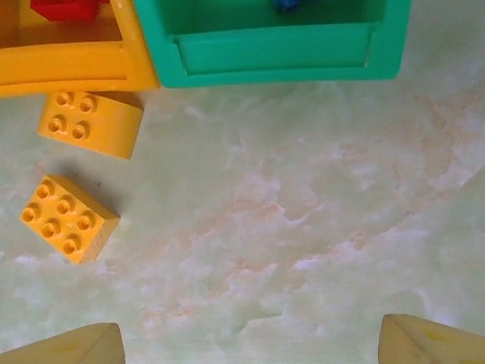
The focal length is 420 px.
To move the small yellow-orange lego at 62,213 toward the middle of the image, do I slide it right or left?
Right

Which half of the picture would contain the small yellow-orange lego at 62,213, right or left, after a flip that keeps the top and bottom edges where they are?
Right

